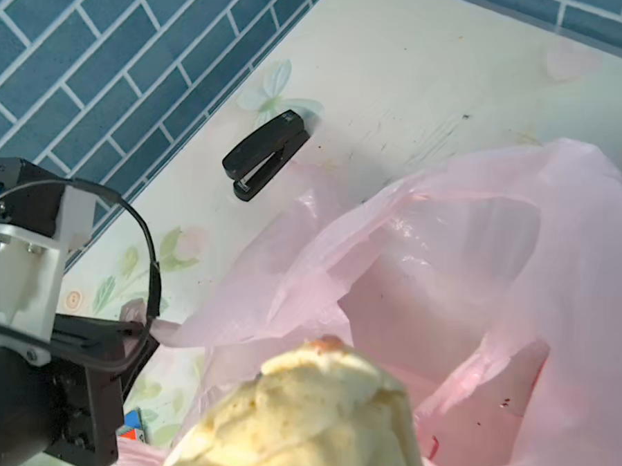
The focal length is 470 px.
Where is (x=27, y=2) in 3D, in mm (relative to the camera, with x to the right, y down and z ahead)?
(-269, -200, 460)

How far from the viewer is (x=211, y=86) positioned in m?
0.664

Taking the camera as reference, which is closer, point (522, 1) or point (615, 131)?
point (615, 131)

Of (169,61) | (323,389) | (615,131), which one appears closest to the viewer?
(323,389)

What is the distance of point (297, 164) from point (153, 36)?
22.0cm

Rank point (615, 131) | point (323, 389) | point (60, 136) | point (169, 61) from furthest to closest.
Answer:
point (169, 61) → point (60, 136) → point (615, 131) → point (323, 389)

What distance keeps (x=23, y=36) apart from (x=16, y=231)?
1.121ft

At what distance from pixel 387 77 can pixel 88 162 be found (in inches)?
14.63

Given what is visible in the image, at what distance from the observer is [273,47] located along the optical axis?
708 millimetres

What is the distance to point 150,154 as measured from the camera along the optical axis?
2.099 ft

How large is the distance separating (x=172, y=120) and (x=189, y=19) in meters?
0.116

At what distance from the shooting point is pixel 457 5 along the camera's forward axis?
2.007 feet

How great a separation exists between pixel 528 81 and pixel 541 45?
0.152 ft

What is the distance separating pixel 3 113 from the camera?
19.01 inches

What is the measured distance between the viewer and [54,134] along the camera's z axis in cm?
53.0

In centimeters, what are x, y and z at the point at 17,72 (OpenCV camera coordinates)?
(-29.5, -14.7, 47.7)

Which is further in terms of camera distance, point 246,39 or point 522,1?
point 246,39

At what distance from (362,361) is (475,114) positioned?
19.25 inches

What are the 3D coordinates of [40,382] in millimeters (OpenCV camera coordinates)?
(-131, 68, 210)

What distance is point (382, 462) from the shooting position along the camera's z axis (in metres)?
0.078

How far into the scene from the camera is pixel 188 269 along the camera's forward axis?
0.519m

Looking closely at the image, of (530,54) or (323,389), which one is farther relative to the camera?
(530,54)

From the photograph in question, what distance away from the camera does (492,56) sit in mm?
559
